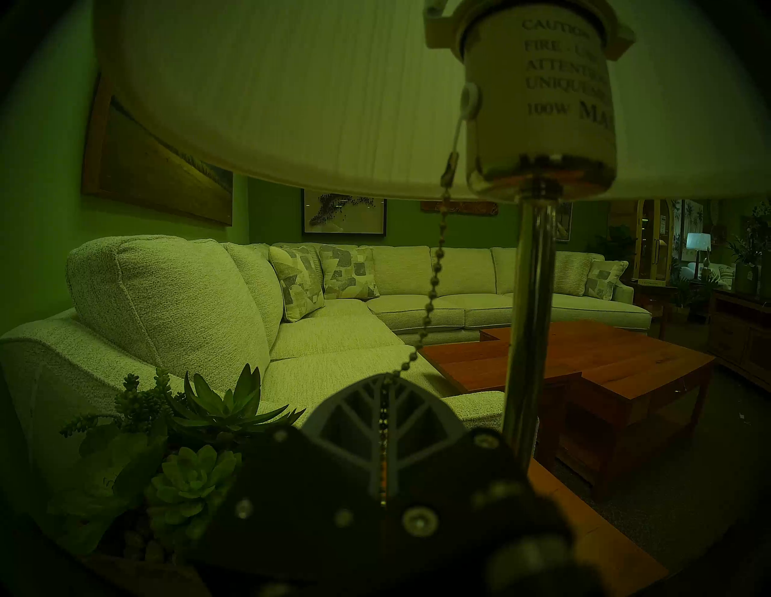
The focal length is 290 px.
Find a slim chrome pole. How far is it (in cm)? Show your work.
Location: (534, 276)
Opposite edges: (511, 325), (548, 328)
Apparent size = sqrt((548 - 511)**2 + (328 - 325)**2) = 37 px
True size ~ 1.2 cm
Depth = focal length * true size / apparent size = 290 * 1.2 / 37 = 9.4 cm
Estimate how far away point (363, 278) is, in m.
2.197
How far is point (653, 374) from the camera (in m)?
0.990
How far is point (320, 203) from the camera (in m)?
2.619
